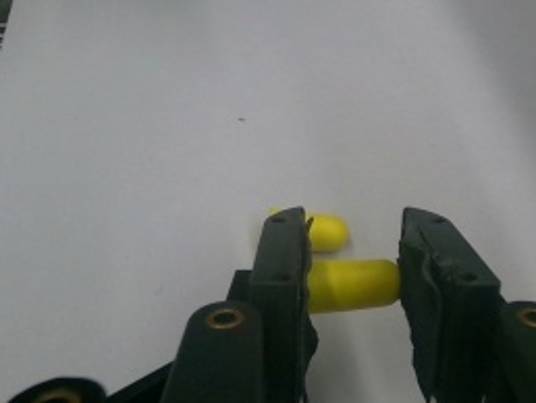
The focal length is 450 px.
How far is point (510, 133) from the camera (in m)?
0.174
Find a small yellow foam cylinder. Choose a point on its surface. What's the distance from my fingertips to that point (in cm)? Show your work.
Where the fingertips would meet: at (350, 242), depth ≈ 11.2 cm
Small yellow foam cylinder: at (350, 283), depth ≈ 9.6 cm
Forward = object depth - fingertip depth = 9.6 - 11.2 = -1.6 cm
Right of the fingertips ≈ -0.1 cm
Down from the fingertips ≈ 0.8 cm
Distance = √(forward² + right² + down²) = √((-1.6)² + (-0.1)² + 0.8²) = 1.8 cm
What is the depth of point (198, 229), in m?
0.141
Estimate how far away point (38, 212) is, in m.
0.139
